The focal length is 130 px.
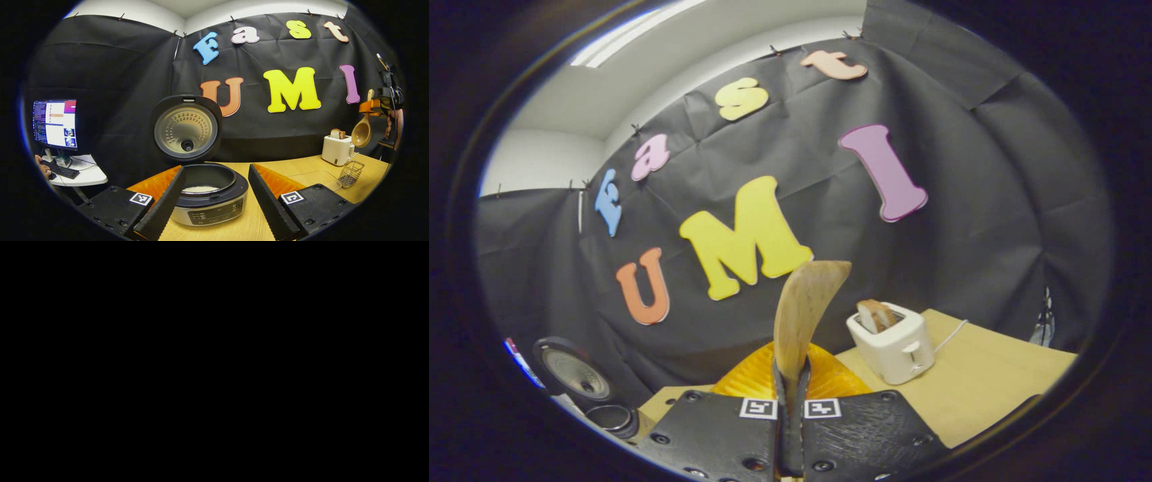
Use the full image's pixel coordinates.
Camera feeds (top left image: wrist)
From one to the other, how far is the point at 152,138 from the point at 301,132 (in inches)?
27.86

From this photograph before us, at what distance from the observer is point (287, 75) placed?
60.4 centimetres

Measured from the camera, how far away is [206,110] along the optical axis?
1.148 feet

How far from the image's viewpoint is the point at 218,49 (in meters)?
0.821

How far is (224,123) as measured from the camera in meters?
0.782

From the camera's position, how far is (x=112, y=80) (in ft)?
2.036

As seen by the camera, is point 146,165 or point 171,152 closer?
point 171,152

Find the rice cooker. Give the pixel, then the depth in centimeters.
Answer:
[208,204], 18.6 centimeters

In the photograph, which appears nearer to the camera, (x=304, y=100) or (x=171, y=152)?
(x=171, y=152)

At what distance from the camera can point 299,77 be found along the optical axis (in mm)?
569

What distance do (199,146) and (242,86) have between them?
0.531 m

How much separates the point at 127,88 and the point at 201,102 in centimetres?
74.0

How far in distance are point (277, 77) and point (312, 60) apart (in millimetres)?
278

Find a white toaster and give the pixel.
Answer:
[337, 149]

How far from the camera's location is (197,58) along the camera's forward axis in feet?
2.962

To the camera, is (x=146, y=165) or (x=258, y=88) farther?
(x=146, y=165)

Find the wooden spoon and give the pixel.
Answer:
(362, 132)

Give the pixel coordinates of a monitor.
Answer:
[54,124]

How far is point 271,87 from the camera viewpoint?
2.149 feet

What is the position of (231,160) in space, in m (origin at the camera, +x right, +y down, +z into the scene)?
(0.110, 0.293, 0.771)

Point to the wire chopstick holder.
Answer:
[350, 173]

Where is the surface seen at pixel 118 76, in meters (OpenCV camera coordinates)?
(-0.673, -0.334, 0.649)
